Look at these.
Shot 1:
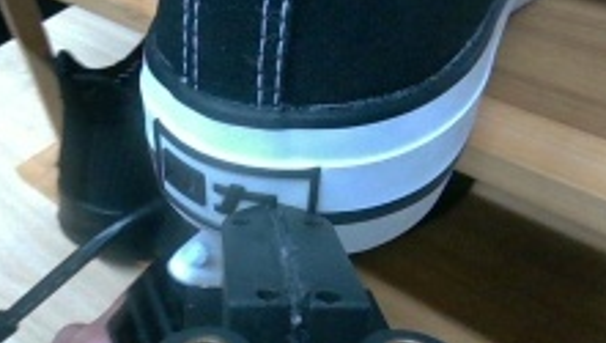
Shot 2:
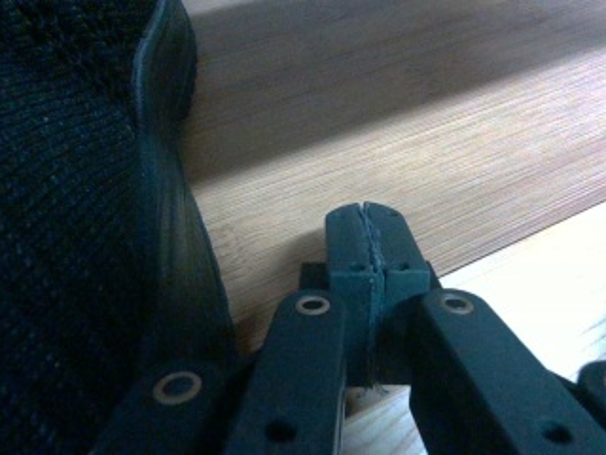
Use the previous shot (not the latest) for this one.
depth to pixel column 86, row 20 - 58.0 cm.
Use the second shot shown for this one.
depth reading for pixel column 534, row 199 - 12.2 cm.
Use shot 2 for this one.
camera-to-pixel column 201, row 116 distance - 15.0 cm.
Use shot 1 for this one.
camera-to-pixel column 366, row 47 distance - 13.0 cm.
